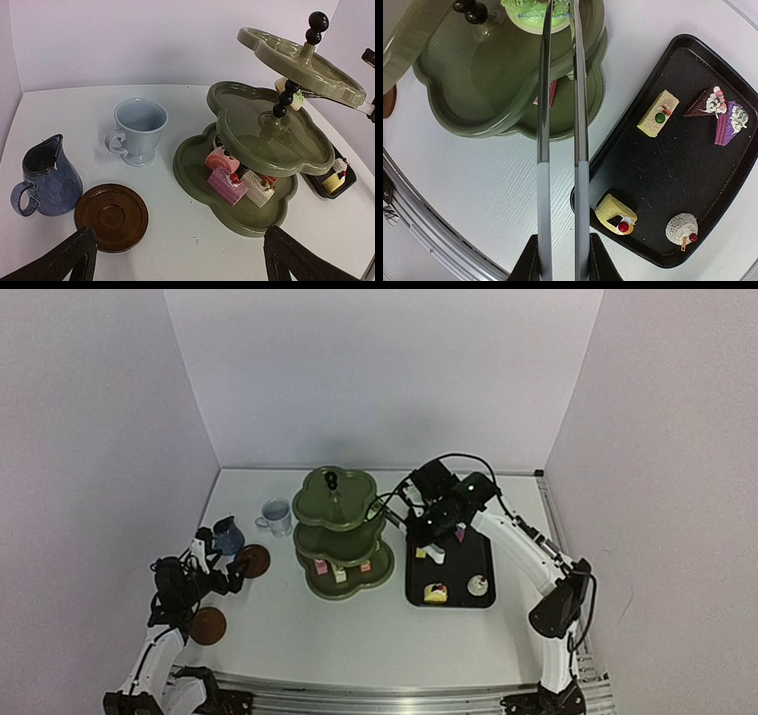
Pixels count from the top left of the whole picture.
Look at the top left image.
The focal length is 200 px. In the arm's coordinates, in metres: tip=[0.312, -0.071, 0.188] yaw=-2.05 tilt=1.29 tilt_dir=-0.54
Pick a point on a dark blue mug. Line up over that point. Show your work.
Dark blue mug: at (46, 178)
Where the gripper would land: (148, 279)
Error right in the picture ≈ -0.149 m
Error up in the picture ≈ 0.086 m
Picture right, in the arm's axes = (cos(yaw), sin(yaw)) = (cos(-2.05), sin(-2.05)) = (-0.461, -0.887)
Picture up, in the arm's axes = (-sin(yaw), cos(yaw)) = (0.887, -0.461)
Move = error right × picture right + error up × picture up = -0.149 × (-0.461, -0.887) + 0.086 × (0.887, -0.461) = (0.145, 0.093) m
New position = tip + move = (0.312, -0.071) + (0.145, 0.093) = (0.457, 0.022) m
Distance to move = √(0.145² + 0.093²) = 0.172 m
Lined up to begin with (within 0.02 m)? 0.172 ≥ 0.02, so no
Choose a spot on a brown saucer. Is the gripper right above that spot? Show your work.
Brown saucer: at (111, 215)
Where the gripper would land: (148, 279)
Error right in the picture ≈ -0.064 m
Error up in the picture ≈ 0.086 m
Picture right, in the arm's axes = (cos(yaw), sin(yaw)) = (cos(-2.05), sin(-2.05)) = (-0.461, -0.887)
Picture up, in the arm's axes = (-sin(yaw), cos(yaw)) = (0.887, -0.461)
Move = error right × picture right + error up × picture up = -0.064 × (-0.461, -0.887) + 0.086 × (0.887, -0.461) = (0.106, 0.017) m
New position = tip + move = (0.312, -0.071) + (0.106, 0.017) = (0.418, -0.054) m
Distance to move = √(0.106² + 0.017²) = 0.107 m
Lined up (within 0.02 m)? 0.107 ≥ 0.02, so no
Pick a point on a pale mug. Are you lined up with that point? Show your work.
Pale mug: at (137, 132)
Where the gripper would land: (148, 279)
Error right in the picture ≈ -0.043 m
Error up in the picture ≈ 0.179 m
Picture right, in the arm's axes = (cos(yaw), sin(yaw)) = (cos(-2.05), sin(-2.05)) = (-0.461, -0.887)
Picture up, in the arm's axes = (-sin(yaw), cos(yaw)) = (0.887, -0.461)
Move = error right × picture right + error up × picture up = -0.043 × (-0.461, -0.887) + 0.179 × (0.887, -0.461) = (0.179, -0.044) m
New position = tip + move = (0.312, -0.071) + (0.179, -0.044) = (0.491, -0.115) m
Distance to move = √(0.179² + (-0.044)²) = 0.184 m
Lined up (within 0.02 m)? 0.184 ≥ 0.02, so no
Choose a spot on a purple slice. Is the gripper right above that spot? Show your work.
Purple slice: at (226, 184)
Where the gripper would land: (148, 279)
Error right in the picture ≈ 0.111 m
Error up in the picture ≈ 0.155 m
Picture right, in the arm's axes = (cos(yaw), sin(yaw)) = (cos(-2.05), sin(-2.05)) = (-0.461, -0.887)
Picture up, in the arm's axes = (-sin(yaw), cos(yaw)) = (0.887, -0.461)
Move = error right × picture right + error up × picture up = 0.111 × (-0.461, -0.887) + 0.155 × (0.887, -0.461) = (0.086, -0.170) m
New position = tip + move = (0.312, -0.071) + (0.086, -0.170) = (0.398, -0.241) m
Distance to move = √(0.086² + (-0.170)²) = 0.191 m
Lined up (within 0.02 m)? 0.191 ≥ 0.02, so no
